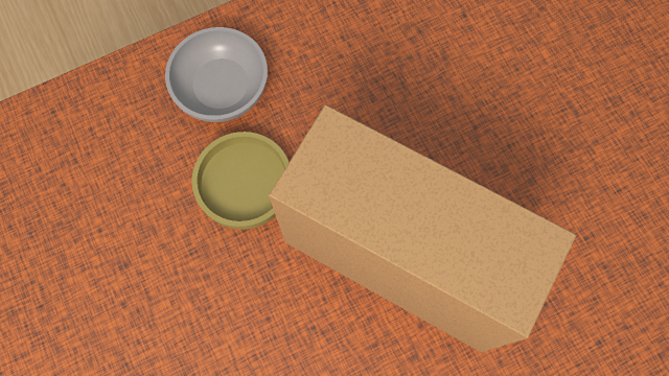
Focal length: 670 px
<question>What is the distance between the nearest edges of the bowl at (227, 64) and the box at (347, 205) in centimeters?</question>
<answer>about 8 centimeters</answer>
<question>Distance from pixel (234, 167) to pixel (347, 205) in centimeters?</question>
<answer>about 17 centimeters</answer>
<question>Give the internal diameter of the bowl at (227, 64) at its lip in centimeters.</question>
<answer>about 8 centimeters</answer>
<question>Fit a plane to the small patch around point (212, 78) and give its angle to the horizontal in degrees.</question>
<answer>about 0°</answer>
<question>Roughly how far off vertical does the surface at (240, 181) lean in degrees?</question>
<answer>about 90°</answer>
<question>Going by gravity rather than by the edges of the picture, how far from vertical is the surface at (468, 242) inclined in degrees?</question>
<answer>about 90°</answer>
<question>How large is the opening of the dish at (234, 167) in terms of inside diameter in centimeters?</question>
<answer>about 7 centimeters</answer>
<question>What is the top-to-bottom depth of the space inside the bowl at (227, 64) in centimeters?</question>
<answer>about 2 centimeters</answer>
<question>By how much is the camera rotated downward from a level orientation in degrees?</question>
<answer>about 73°</answer>
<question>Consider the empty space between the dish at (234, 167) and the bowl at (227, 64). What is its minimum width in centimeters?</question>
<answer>about 1 centimeter</answer>
